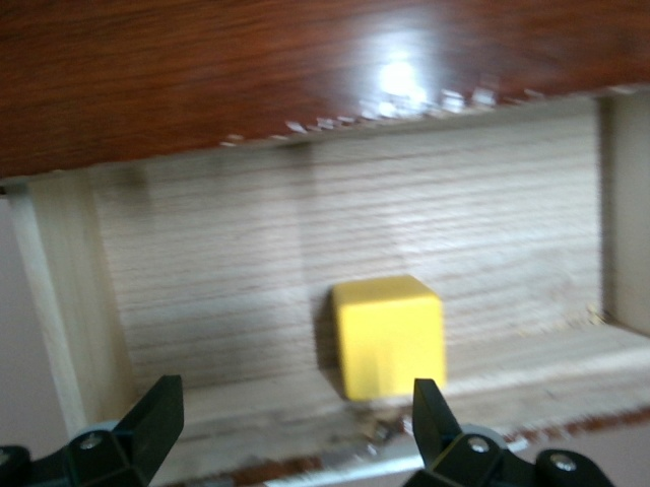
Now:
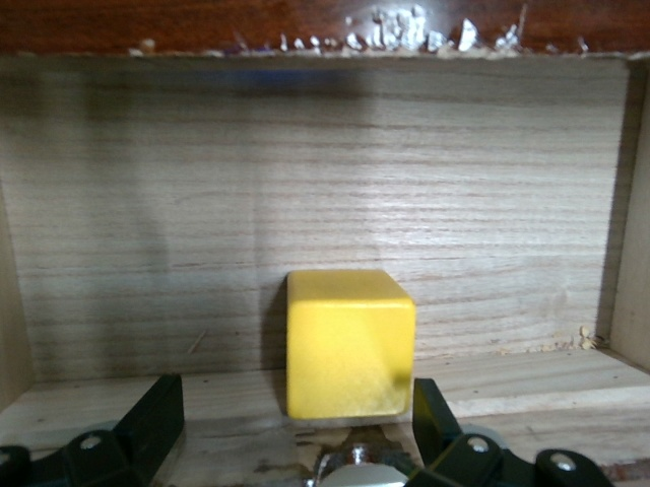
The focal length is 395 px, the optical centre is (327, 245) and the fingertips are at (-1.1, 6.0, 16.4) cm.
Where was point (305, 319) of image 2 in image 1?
[350, 320]
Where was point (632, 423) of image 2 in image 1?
[637, 380]
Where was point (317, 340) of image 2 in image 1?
[362, 337]
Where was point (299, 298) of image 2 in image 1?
[343, 305]
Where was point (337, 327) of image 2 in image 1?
[380, 323]
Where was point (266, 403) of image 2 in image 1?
[327, 393]
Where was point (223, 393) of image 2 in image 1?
[290, 389]
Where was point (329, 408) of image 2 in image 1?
[380, 390]
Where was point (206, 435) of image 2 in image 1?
[283, 421]
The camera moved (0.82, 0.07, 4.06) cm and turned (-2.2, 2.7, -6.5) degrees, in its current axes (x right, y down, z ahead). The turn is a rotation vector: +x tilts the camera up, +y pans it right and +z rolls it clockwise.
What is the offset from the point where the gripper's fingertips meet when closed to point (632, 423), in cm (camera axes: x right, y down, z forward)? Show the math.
Match in image 1: (637, 380)
Lens distortion: small
Without the rotation = (637, 380) rotated by (2.2, -2.7, 6.5) degrees = (589, 391)
Disparity in x = 589 - 632 = -43 px
Pixels from centre = 589 - 327 = 262 px
Depth = (focal length * move right - pixels from centre * move ahead) / disparity = (395 * 0.82 - 262 * 4.06) / (-43) = (323.9 - 1063.72) / (-43) = -739.82 / (-43) = 17.2 cm
Right of the camera: about 13.5 cm
Down from the camera: about 7.8 cm
From the fingertips = (right, down, depth) - fingertips = (13.5, 7.8, 17.2) - (-1.1, 6.0, 16.4) = (14.6, 1.8, 0.8) cm
Would the fingertips close on that exact spot? no
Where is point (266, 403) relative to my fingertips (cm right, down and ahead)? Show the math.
Match in image 1: (327, 393)
Lens distortion: small
Without the rotation = (327, 393) rotated by (2.2, -2.7, 6.5) degrees = (293, 374)
Disparity in y = 374 - 403 = -29 px
Pixels from centre = 374 - 245 = 129 px
Depth = (focal length * move down - pixels from centre * move ahead) / disparity = (395 * 0.07 - 129 * 4.06) / (-29) = (27.65 - 523.74) / (-29) = -496.09 / (-29) = 17.1 cm
Right of the camera = (x - centre x) * depth / focal length = (266 - 327) * 17.1 / 395 = -2.6 cm
Down from the camera = (y - centre y) * depth / focal length = (403 - 245) * 17.1 / 395 = 6.8 cm
From the fingertips = (right, down, depth) - fingertips = (-2.6, 6.8, 17.1) - (-1.1, 6.0, 16.4) = (-1.5, 0.8, 0.7) cm
Would the fingertips close on that exact spot? maybe
